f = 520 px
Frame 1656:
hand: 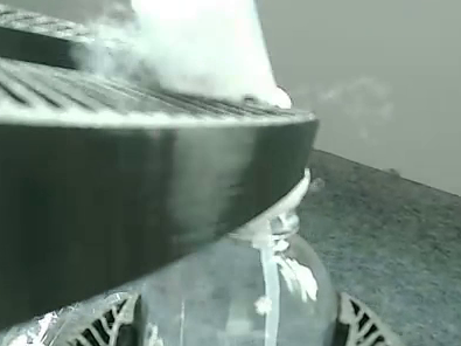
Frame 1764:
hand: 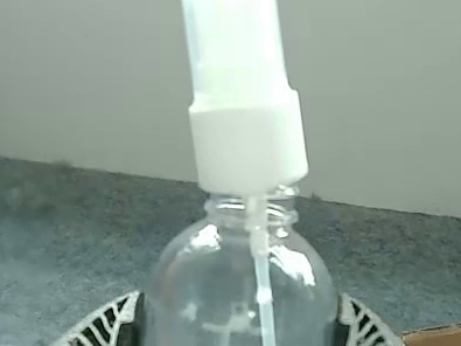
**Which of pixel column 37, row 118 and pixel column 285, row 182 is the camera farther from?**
pixel column 37, row 118

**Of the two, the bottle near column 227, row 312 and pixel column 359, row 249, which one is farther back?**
pixel column 359, row 249

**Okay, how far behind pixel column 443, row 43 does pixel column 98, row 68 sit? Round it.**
0.07 m

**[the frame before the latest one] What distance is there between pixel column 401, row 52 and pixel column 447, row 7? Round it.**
0.04 m

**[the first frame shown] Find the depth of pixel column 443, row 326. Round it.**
0.31 m

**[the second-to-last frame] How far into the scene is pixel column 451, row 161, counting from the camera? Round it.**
0.44 m

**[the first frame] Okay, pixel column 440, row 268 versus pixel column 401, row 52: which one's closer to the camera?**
pixel column 440, row 268

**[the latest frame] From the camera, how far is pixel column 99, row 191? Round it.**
0.48 m

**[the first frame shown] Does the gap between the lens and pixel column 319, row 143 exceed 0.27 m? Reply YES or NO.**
YES

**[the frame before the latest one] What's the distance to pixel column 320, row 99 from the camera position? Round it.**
0.46 m

